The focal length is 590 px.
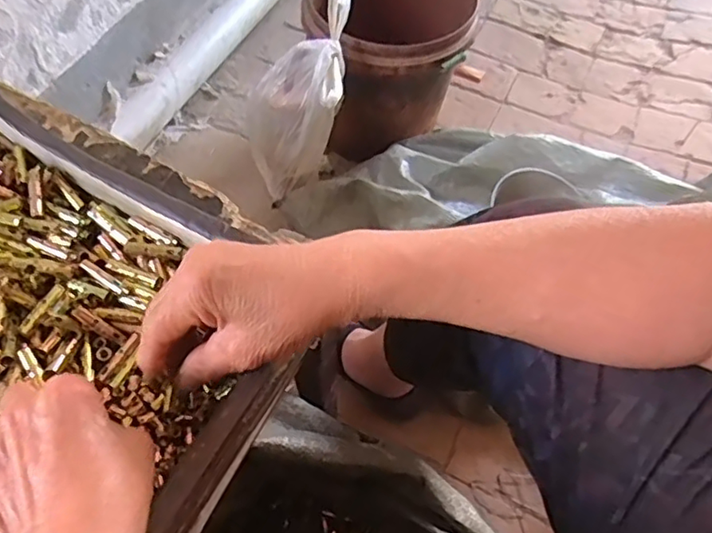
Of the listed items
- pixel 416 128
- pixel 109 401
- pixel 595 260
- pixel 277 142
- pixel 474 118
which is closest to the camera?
pixel 595 260

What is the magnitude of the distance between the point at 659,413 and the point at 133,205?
1.202 feet

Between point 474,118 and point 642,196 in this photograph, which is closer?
point 642,196

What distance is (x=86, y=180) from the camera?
0.425 m

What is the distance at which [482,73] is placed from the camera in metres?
1.175

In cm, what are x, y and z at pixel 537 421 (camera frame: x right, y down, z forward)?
(12.5, 10.8, 42.2)

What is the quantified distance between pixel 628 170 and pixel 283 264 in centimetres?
70.4

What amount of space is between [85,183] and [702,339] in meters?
0.406

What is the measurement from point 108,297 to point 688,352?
13.75 inches

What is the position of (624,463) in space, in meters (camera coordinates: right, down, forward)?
(0.165, 0.122, 0.381)

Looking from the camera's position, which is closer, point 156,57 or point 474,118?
point 156,57

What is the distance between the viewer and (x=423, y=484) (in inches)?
19.74

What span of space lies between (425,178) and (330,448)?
0.495 meters

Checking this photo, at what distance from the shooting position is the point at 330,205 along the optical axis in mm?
890

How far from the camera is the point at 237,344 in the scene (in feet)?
1.049

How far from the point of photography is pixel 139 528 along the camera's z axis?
0.261m

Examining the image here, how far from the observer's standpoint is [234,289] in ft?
1.016

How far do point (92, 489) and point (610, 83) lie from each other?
122.1 centimetres

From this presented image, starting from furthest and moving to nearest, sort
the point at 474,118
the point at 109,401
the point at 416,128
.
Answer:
the point at 474,118 > the point at 416,128 > the point at 109,401

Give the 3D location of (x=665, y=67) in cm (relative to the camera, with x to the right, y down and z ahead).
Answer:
(61.9, -40.1, 124.0)

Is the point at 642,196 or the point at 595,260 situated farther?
the point at 642,196

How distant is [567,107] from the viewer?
115.9 centimetres

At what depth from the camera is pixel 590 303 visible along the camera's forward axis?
31.8 cm
